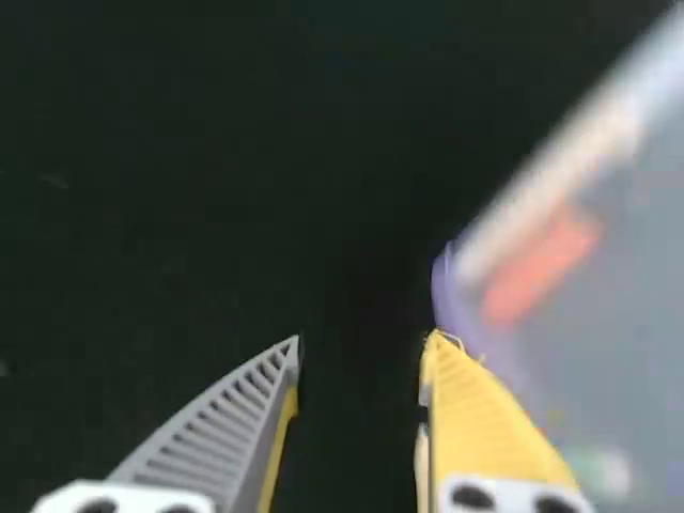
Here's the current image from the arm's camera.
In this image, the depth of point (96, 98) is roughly 244mm.
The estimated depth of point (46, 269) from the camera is 218mm.
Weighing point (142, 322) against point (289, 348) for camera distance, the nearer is point (289, 348).
